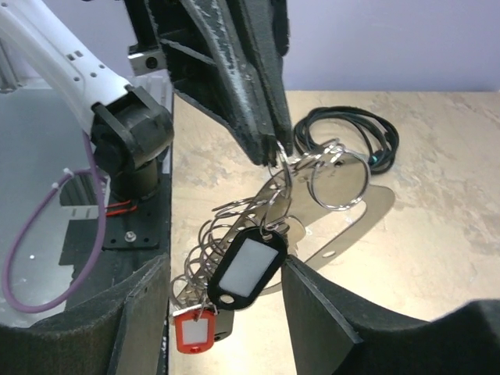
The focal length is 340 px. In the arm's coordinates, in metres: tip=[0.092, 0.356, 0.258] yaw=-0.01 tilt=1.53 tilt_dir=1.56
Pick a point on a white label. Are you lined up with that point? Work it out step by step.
White label: pixel (248, 267)
Going straight down, the gripper lands at: (226, 251)
Gap right in the image ≈ 0.008 m
Gap up in the image ≈ -0.014 m
Image right, in the arm's axes = (cos(yaw), sin(yaw)) = (cos(-0.01), sin(-0.01)) = (1.000, -0.010)
Image up, in the arm's axes = (-sin(yaw), cos(yaw)) = (0.010, 1.000)
Move = gap right × image right + gap up × image up = 0.008 × (1.000, -0.010) + (-0.014) × (0.010, 1.000) = (0.008, -0.014) m
New position = tip + move = (0.092, 0.356) + (0.008, -0.014) = (0.100, 0.342) m
Distance to move = √(0.008² + (-0.014)²) = 0.016 m
Lined up (within 0.02 m)? 0.016 < 0.02, so yes
